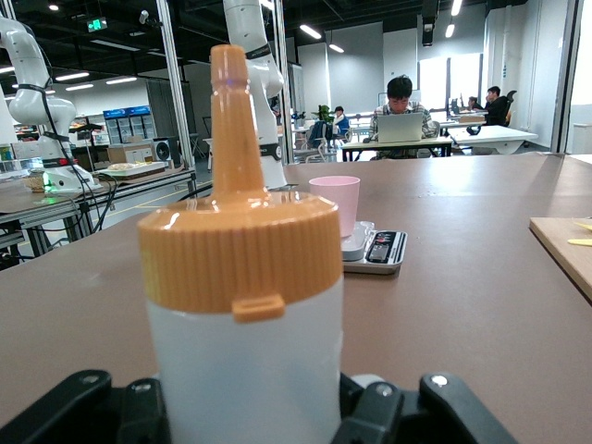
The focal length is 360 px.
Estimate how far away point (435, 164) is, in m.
1.441
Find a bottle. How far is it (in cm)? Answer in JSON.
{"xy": [244, 362], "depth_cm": 7.7}
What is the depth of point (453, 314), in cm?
38.1
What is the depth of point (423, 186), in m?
1.035
